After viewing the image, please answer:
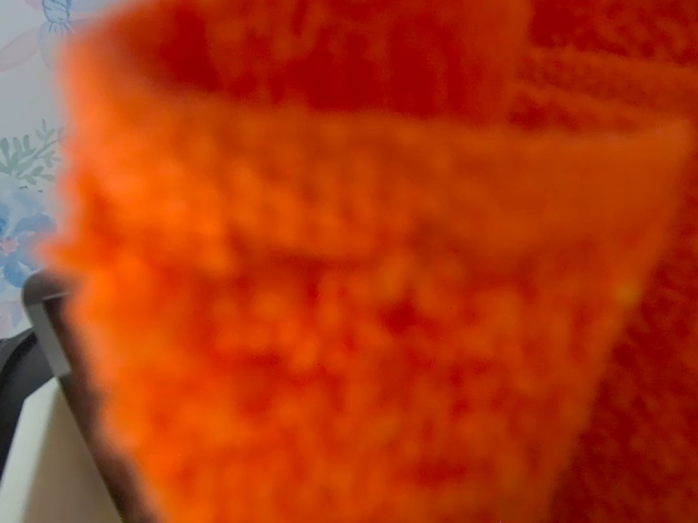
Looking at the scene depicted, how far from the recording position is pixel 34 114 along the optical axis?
68.1 cm

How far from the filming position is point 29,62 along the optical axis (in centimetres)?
66.2

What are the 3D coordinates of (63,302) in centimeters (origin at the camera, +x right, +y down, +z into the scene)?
(-7.0, 0.9, 12.4)

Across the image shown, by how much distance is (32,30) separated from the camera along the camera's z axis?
654mm

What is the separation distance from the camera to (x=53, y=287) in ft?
0.413

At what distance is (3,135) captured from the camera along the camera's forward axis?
0.666 m

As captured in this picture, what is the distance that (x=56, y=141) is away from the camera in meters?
0.707

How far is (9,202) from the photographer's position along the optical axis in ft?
2.270

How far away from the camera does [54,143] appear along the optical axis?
2.317 feet

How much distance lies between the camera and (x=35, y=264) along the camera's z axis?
2.406 feet
